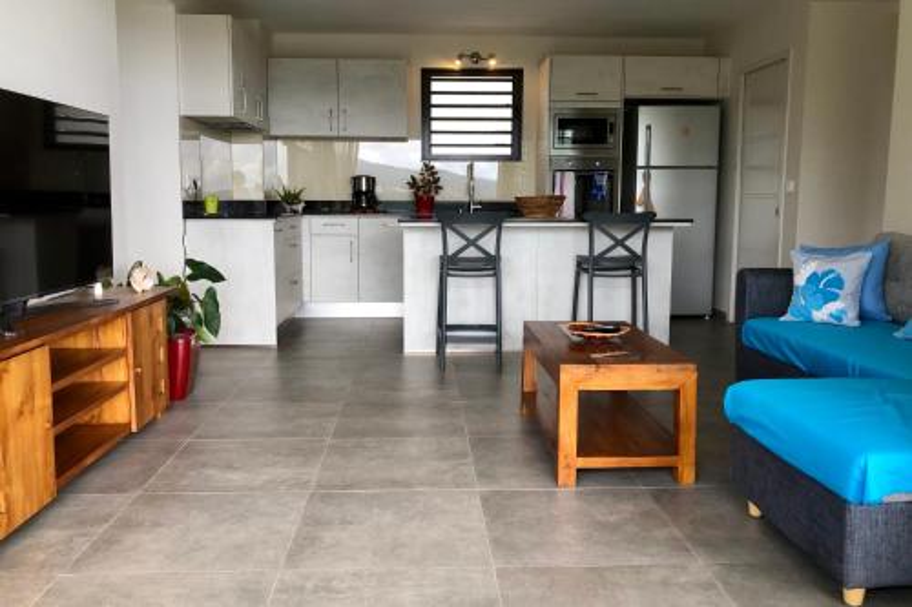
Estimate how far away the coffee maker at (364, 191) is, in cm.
774.0
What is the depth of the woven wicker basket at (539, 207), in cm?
584.0
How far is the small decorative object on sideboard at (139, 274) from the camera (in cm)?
388.8
